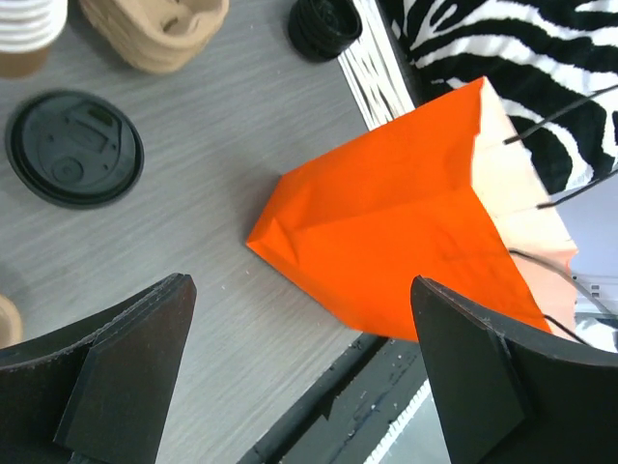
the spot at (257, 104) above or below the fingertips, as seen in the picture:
above
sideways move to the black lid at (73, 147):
left: 0.164 m
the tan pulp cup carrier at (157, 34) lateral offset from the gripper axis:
left: 0.122 m
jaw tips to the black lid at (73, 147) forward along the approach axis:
0.138 m
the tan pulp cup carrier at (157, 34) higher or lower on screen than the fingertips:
higher
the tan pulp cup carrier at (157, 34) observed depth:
0.314 m
